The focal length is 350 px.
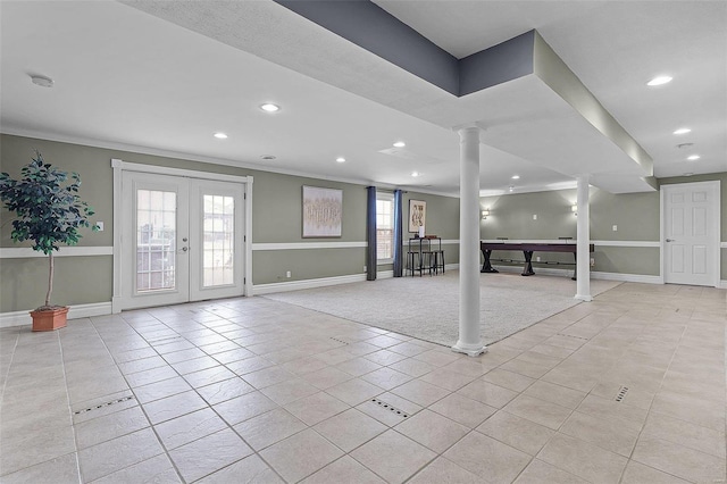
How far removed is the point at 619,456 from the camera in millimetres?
1788

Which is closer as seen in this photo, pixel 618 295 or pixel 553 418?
pixel 553 418

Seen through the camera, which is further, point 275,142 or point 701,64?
point 275,142

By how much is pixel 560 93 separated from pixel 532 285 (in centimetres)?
595

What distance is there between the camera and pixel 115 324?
4387 mm

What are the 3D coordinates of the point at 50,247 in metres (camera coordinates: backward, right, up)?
(-4.07, -3.60, -0.06)

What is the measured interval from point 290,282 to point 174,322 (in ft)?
8.90

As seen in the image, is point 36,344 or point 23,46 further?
point 36,344

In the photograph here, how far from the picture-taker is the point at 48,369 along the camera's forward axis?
2.92 m

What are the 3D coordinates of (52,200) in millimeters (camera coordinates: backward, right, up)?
(-4035, -3543, 473)

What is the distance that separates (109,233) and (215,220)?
59.7 inches

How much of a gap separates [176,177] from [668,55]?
599cm

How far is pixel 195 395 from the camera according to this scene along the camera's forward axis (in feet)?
8.04

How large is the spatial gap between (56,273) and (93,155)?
1.63 meters

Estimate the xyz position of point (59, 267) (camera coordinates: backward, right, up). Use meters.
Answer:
(-4.59, -3.94, -0.33)

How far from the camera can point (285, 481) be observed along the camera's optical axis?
1.59 meters

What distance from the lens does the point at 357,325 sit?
14.3ft

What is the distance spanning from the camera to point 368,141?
16.0 ft

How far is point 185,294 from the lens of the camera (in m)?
5.73

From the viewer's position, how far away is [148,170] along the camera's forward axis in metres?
5.29

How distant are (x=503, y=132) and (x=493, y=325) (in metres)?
2.30

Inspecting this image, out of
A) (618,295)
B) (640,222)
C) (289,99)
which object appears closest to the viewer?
(289,99)

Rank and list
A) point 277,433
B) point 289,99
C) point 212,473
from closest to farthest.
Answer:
1. point 212,473
2. point 277,433
3. point 289,99
